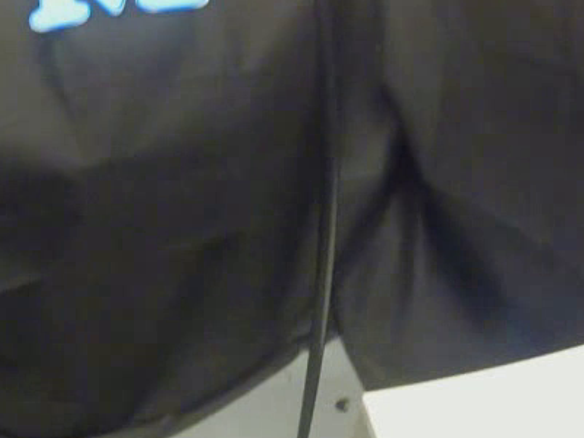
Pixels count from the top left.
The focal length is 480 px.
**Estimate depth: pixel (200, 245).**
37.7 in

**Estimate depth: pixel (497, 176).**
34.3 in

**Estimate depth: pixel (158, 328).**
37.8 in

